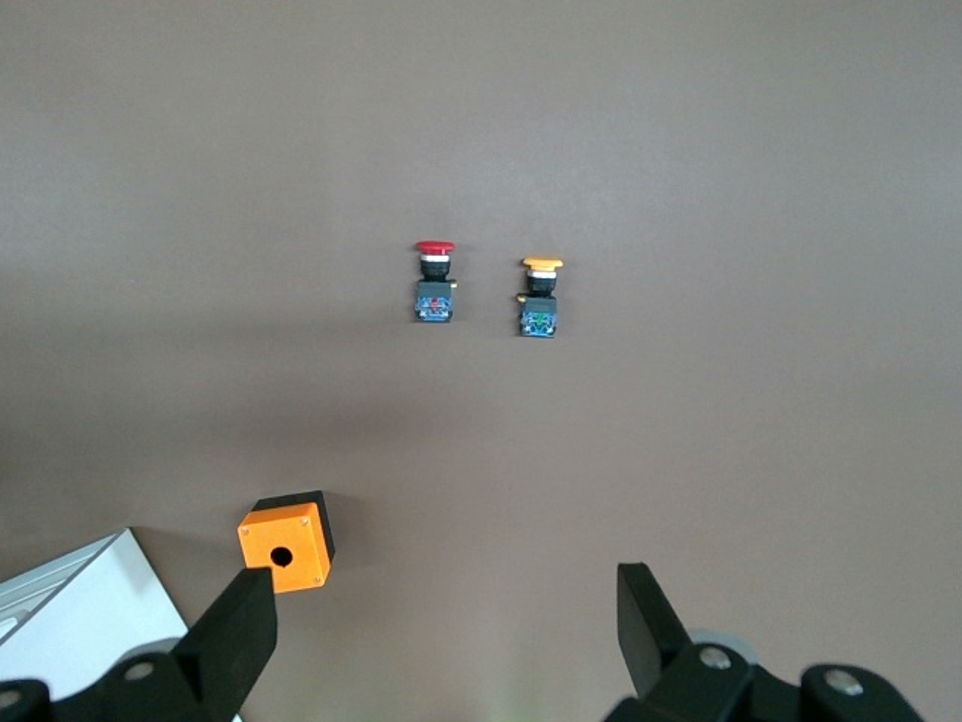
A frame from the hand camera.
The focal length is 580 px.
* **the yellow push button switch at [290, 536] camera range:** 57.0 centimetres
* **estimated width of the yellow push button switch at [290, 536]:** 8.4 centimetres
